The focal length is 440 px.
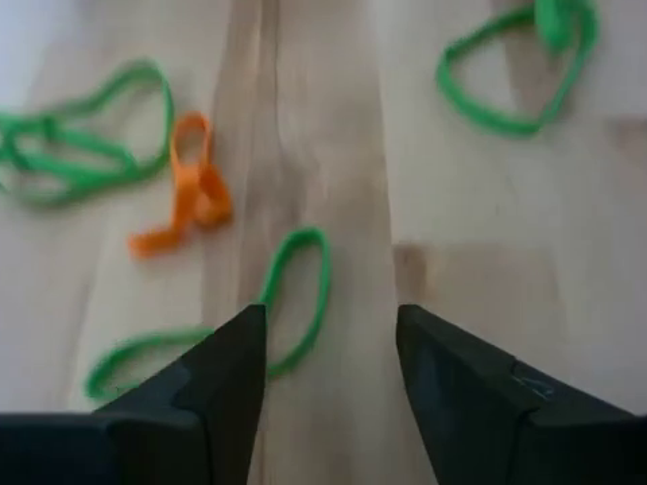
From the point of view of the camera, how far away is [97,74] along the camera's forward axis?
0.526ft

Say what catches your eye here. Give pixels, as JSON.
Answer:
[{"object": "orange band", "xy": [189, 189]}, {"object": "green rubber band", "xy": [297, 291]}]

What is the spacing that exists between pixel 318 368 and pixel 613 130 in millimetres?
120

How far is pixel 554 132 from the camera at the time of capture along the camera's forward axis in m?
0.145

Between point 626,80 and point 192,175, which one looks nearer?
point 192,175

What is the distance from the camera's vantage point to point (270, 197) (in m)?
0.136

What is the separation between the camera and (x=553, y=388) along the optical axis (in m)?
0.067

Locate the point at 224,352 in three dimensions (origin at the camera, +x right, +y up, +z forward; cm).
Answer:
(-1.8, -2.0, 7.7)

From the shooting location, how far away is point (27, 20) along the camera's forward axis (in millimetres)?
174

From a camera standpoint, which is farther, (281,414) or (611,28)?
(611,28)

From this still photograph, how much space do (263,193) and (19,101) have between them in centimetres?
10.4

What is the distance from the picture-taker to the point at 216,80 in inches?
6.21

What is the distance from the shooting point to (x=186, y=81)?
6.21 inches

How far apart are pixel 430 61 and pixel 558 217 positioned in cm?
7.1

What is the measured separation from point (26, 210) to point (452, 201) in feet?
0.443

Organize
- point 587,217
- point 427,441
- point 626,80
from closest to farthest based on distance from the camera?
point 427,441, point 587,217, point 626,80

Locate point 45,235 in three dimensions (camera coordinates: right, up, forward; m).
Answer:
(-0.088, 0.002, 0.131)

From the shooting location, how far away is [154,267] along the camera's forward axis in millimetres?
126
